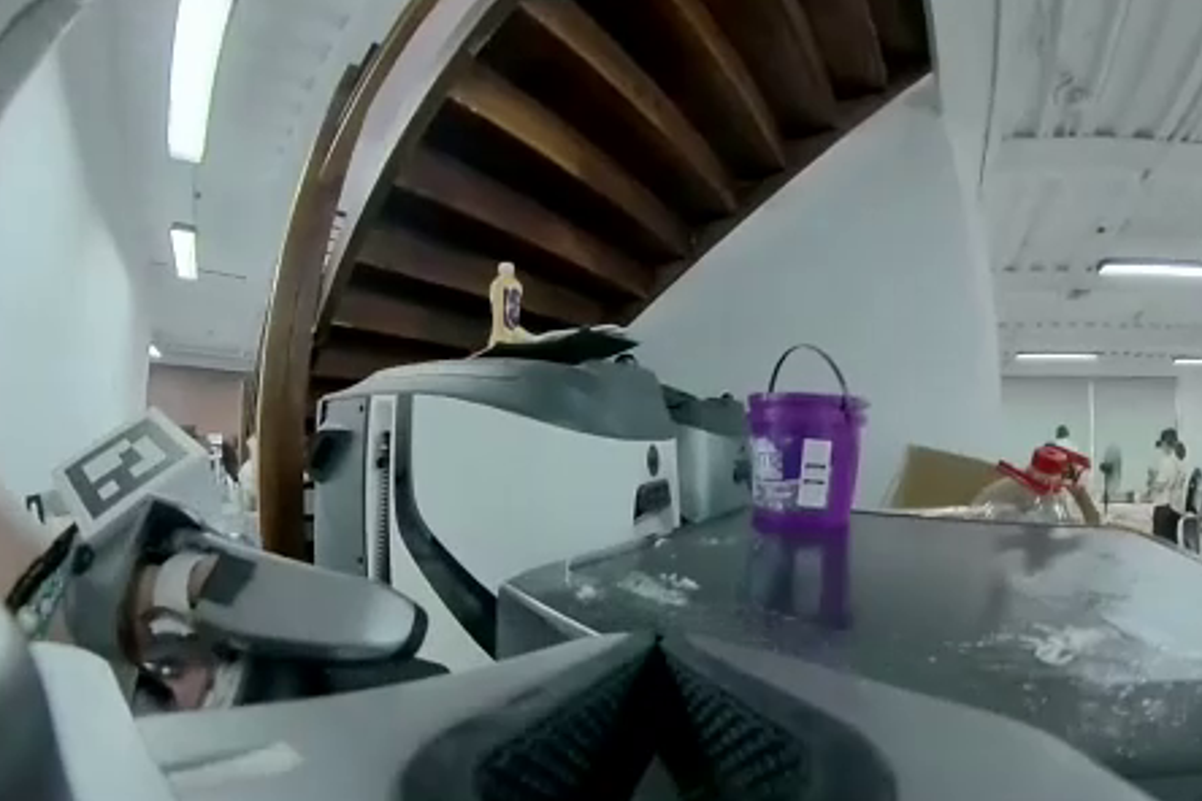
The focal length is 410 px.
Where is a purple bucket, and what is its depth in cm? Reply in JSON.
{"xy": [802, 434], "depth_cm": 48.2}
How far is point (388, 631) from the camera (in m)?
0.11
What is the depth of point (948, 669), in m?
0.15
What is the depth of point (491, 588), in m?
0.49
